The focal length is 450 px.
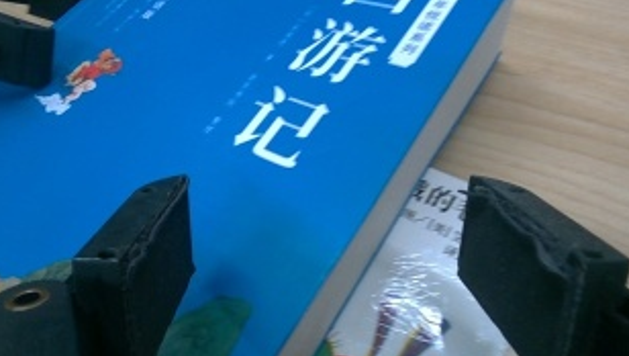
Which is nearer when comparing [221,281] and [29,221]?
[221,281]

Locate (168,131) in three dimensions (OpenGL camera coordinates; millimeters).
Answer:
(-43, 14, -128)

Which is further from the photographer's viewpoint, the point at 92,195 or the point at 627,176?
the point at 627,176

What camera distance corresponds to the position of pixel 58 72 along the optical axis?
166 millimetres

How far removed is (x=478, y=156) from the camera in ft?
0.536

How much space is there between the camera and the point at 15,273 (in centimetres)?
10.5

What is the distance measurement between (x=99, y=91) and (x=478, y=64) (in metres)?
0.131

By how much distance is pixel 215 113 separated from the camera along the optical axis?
0.420ft

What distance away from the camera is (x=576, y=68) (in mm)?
175

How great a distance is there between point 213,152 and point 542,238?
7.9 cm

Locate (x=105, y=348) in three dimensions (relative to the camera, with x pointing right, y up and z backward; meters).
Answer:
(-0.031, -0.026, -0.065)

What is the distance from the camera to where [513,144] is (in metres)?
0.163

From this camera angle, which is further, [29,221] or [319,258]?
[29,221]

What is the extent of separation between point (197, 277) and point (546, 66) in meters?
0.157

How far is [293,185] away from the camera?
10.2 centimetres

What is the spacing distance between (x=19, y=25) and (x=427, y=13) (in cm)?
14.2

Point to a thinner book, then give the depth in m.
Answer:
[399, 338], 0.125 m

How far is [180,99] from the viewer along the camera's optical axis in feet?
0.451
